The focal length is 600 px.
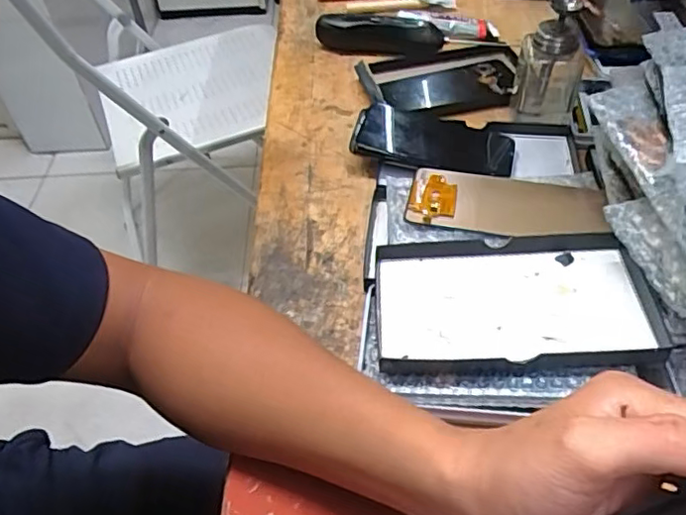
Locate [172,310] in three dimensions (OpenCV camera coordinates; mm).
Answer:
(-103, 32, 361)

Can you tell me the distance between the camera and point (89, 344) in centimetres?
36.8

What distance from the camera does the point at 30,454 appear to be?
546mm

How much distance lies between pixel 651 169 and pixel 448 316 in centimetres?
16.2

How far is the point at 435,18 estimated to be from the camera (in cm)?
68.6

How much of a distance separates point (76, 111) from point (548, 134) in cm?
126.8

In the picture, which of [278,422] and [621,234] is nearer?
[278,422]

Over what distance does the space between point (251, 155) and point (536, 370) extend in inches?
50.59

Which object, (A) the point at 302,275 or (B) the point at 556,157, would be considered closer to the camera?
(A) the point at 302,275

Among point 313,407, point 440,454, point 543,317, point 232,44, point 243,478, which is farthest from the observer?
point 232,44

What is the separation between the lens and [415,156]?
20.77 inches

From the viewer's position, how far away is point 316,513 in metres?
0.347

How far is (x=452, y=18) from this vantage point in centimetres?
69.2

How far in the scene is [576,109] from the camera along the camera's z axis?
580 mm

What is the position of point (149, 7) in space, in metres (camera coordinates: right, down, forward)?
(-0.575, -0.743, 1.776)

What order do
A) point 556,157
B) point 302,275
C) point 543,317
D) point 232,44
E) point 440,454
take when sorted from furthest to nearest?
point 232,44 → point 556,157 → point 302,275 → point 543,317 → point 440,454

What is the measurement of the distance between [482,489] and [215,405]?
0.155 metres

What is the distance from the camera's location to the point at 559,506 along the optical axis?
234 mm

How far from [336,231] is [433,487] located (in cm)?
26.3

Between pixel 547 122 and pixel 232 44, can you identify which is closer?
pixel 547 122

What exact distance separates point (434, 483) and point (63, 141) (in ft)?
4.910

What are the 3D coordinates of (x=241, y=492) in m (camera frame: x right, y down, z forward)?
(-0.060, 0.140, 0.356)

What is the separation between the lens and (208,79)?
113.0 cm
